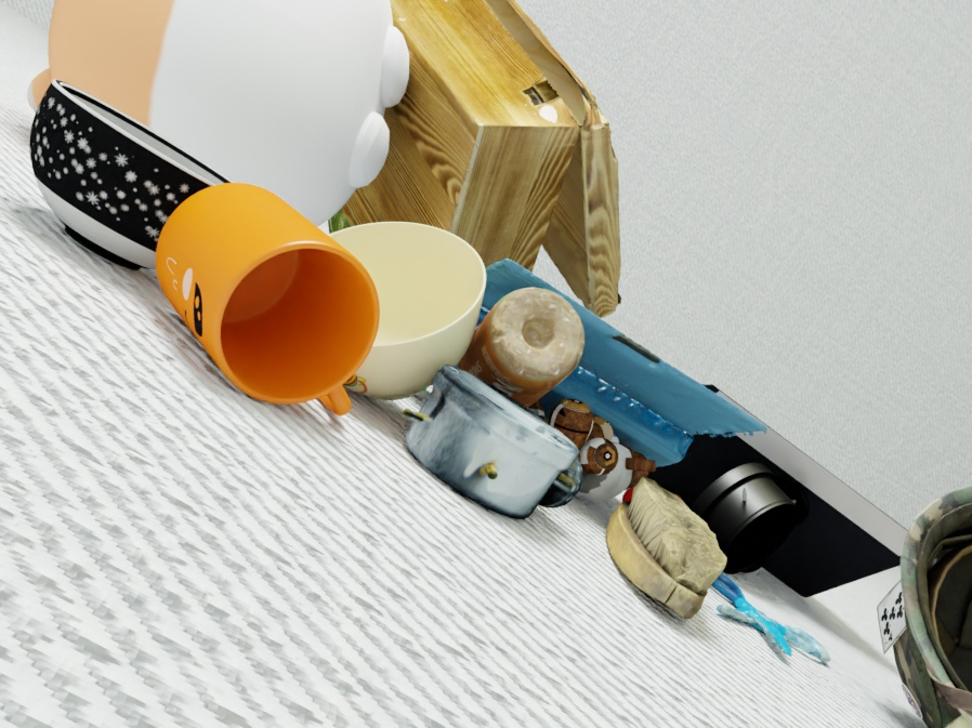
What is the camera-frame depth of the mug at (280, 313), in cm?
48.1
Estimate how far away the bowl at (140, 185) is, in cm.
53.0
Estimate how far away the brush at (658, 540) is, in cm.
60.6
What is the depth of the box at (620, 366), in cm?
70.3
